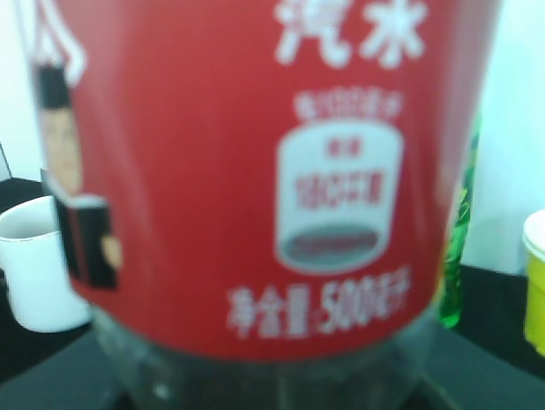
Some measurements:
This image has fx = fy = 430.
The z-distance from the camera to the surface at x=535, y=80 is 14 inches.
The distance between the lens and the surface at x=507, y=223 is 17 inches.
The depth of the surface at x=535, y=108 is 15 inches.
The camera is separated from the surface at x=503, y=115 by 15 inches.
The camera sees the surface at x=502, y=143 at a depth of 16 inches.
